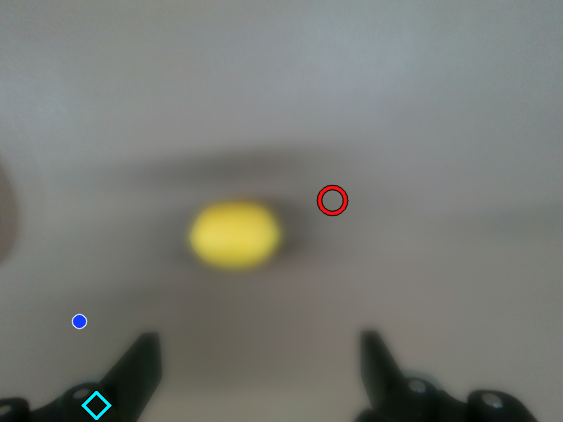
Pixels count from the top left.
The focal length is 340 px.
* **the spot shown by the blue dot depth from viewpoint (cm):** 41.3
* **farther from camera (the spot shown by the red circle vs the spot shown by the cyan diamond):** spot shown by the red circle
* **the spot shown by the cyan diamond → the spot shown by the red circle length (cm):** 28.7
